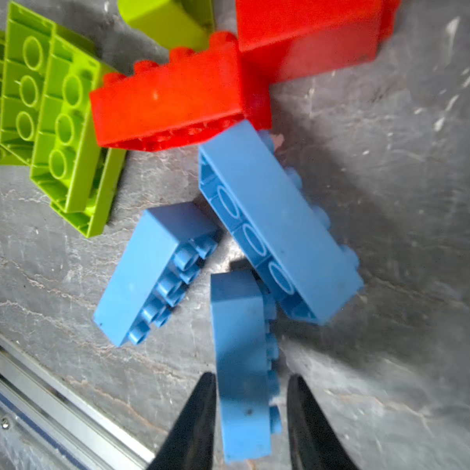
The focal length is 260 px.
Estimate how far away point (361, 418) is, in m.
0.118
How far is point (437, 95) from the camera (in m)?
0.087
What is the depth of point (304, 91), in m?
0.101
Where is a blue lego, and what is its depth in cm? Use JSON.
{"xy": [157, 268], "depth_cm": 10.5}
